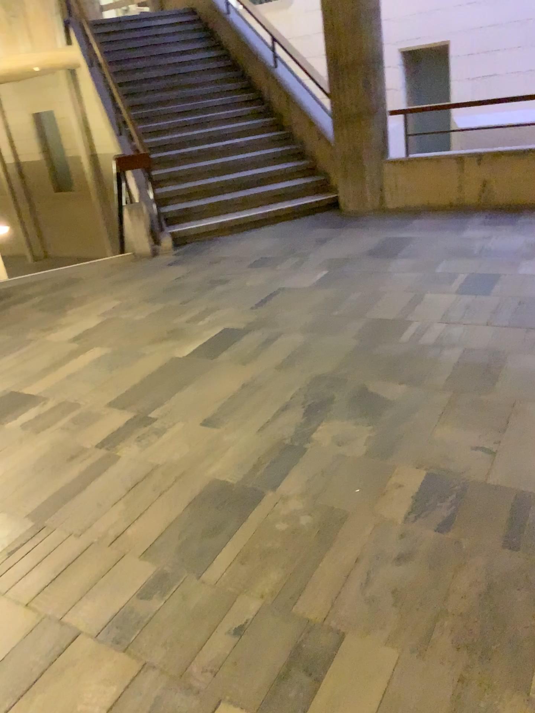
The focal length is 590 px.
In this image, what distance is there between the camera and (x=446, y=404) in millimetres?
2596

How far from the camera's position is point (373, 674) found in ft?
4.90

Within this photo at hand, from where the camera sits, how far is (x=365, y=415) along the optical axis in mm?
2613

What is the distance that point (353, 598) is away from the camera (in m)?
1.71

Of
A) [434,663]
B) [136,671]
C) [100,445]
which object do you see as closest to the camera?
[434,663]

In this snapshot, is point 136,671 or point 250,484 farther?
point 250,484

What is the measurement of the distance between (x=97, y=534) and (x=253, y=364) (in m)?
1.36

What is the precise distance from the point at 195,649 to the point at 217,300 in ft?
9.52

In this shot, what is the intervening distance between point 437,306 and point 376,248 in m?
1.41

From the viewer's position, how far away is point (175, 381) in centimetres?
319

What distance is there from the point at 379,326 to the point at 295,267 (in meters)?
1.41

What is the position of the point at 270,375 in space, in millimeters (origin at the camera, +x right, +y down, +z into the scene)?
(21, 143, 3090)

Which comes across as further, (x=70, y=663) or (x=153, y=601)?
(x=153, y=601)

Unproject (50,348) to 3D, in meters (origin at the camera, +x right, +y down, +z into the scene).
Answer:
(-1.44, 0.00, 3.93)

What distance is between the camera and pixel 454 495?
204cm

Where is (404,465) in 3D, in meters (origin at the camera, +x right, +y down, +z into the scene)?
(0.52, 0.44, 2.25)

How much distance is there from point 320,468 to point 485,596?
0.80 meters

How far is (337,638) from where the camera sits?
1.60m

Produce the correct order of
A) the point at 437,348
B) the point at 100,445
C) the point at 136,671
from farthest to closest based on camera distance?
1. the point at 437,348
2. the point at 100,445
3. the point at 136,671

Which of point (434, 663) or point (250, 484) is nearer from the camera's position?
point (434, 663)

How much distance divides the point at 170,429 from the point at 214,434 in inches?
9.5

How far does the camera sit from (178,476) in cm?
240

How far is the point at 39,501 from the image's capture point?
2.38m
